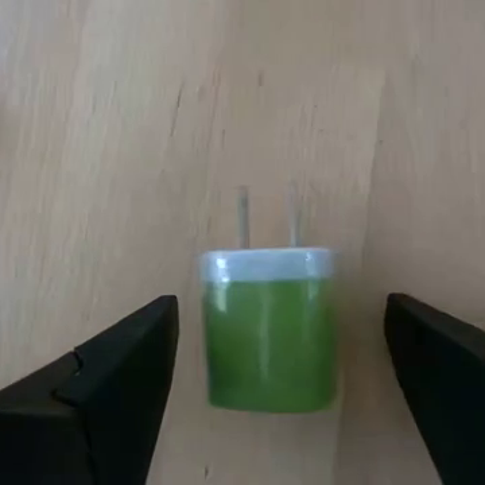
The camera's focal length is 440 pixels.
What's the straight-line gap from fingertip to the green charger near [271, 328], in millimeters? The fingertips are 16 millimeters from the green charger near [271, 328].
